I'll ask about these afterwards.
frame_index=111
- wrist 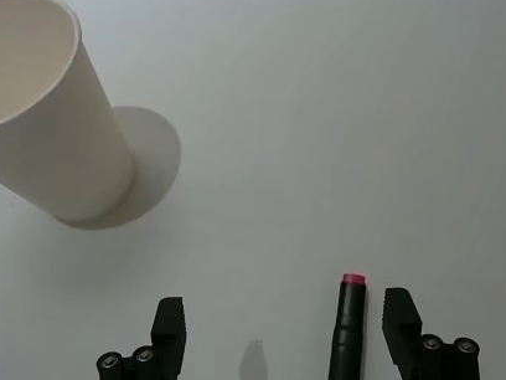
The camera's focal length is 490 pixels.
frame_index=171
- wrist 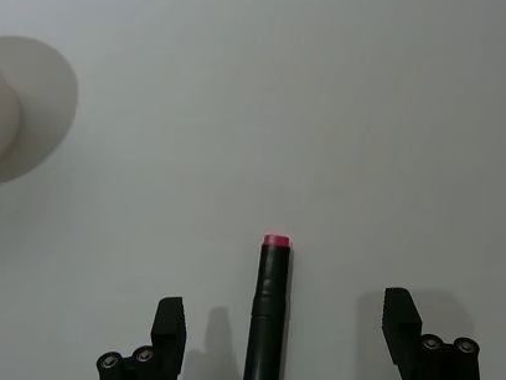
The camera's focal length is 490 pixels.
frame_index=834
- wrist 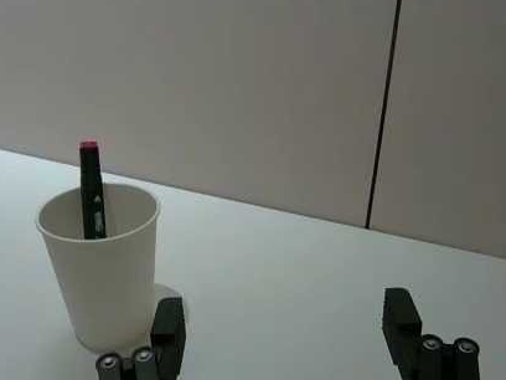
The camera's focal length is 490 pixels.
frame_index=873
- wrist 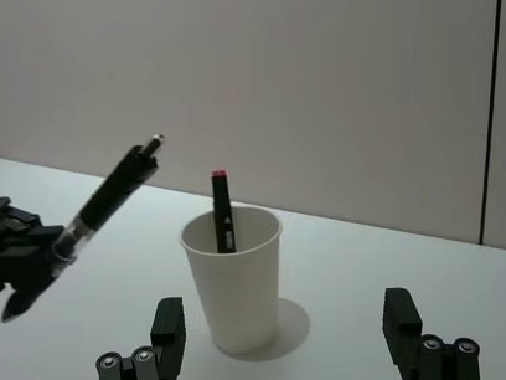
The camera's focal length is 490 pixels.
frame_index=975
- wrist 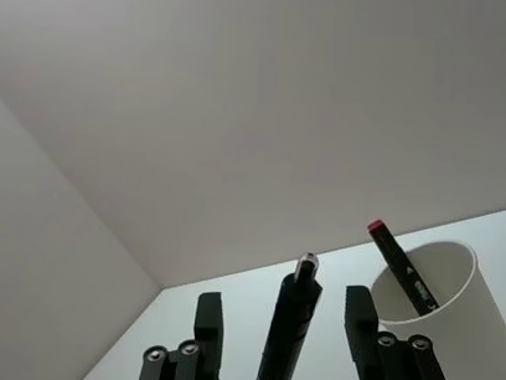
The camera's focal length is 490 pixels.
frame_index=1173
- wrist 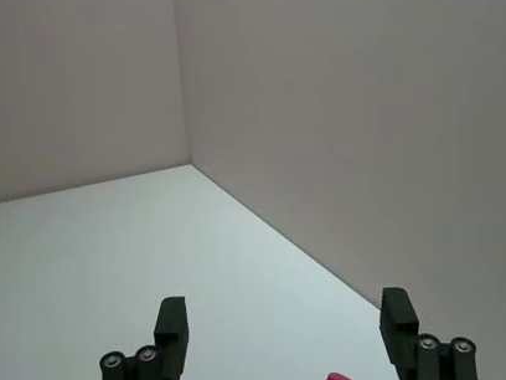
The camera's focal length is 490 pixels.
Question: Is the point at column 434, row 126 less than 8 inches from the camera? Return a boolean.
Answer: False

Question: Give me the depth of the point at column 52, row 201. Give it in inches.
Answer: 33.6 inches

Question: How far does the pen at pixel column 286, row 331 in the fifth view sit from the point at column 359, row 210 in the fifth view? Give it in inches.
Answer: 20.8 inches

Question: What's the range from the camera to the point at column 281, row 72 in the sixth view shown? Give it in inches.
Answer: 23.6 inches

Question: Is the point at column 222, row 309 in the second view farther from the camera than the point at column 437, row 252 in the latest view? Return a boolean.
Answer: False

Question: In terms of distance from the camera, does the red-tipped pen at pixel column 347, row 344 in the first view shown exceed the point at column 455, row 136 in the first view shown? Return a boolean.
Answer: False

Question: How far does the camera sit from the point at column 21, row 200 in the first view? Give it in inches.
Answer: 12.7 inches

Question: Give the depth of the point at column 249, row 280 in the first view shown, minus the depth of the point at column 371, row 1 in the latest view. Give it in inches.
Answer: -6.2 inches

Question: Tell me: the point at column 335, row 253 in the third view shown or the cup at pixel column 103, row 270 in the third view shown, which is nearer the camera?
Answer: The cup at pixel column 103, row 270 in the third view shown

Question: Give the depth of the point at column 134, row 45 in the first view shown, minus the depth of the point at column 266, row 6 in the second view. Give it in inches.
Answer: 3.4 inches

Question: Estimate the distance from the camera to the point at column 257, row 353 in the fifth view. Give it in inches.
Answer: 25.3 inches

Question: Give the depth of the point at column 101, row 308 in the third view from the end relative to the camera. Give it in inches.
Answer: 21.2 inches

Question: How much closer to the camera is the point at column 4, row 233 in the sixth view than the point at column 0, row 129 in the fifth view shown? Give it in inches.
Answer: 6.8 inches

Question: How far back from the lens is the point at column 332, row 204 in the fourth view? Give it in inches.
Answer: 25.5 inches

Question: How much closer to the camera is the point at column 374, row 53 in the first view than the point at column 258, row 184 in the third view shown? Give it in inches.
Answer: 10.2 inches

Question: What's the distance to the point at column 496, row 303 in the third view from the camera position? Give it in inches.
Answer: 17.9 inches

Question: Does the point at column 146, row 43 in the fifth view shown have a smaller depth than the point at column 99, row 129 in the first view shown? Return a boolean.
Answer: False

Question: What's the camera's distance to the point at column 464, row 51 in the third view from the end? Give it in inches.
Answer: 19.1 inches

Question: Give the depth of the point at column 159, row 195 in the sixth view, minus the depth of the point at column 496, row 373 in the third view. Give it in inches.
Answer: 17.9 inches

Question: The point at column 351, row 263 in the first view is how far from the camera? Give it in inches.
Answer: 10.7 inches

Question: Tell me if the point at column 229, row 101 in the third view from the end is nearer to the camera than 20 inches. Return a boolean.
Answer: False

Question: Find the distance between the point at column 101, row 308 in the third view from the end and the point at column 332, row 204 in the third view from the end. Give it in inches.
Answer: 12.2 inches

